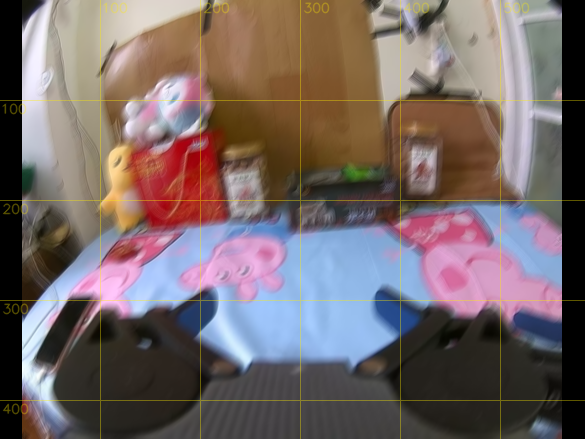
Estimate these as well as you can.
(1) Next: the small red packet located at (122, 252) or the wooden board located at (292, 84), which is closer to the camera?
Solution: The small red packet
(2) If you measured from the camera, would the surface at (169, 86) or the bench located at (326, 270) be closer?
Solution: The bench located at (326, 270)
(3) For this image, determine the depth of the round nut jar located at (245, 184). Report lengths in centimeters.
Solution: 46.8 centimetres
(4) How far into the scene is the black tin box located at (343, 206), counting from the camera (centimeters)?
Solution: 41.0 centimetres
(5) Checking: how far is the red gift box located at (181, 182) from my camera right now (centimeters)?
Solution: 47.0 centimetres
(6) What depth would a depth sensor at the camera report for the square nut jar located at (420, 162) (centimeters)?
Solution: 46.2 centimetres
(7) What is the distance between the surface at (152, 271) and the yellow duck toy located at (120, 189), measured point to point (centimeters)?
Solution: 27.5 centimetres
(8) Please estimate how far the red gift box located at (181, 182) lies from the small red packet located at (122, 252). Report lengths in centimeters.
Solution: 19.0 centimetres
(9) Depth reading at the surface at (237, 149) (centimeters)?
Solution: 44.8 centimetres
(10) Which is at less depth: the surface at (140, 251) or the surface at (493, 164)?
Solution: The surface at (140, 251)
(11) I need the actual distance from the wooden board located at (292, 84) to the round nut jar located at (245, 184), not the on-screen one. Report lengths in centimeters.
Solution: 25.7 centimetres
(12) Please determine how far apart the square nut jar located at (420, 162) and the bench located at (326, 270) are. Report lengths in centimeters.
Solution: 32.3 centimetres
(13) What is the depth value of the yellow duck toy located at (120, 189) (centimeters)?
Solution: 47.8 centimetres
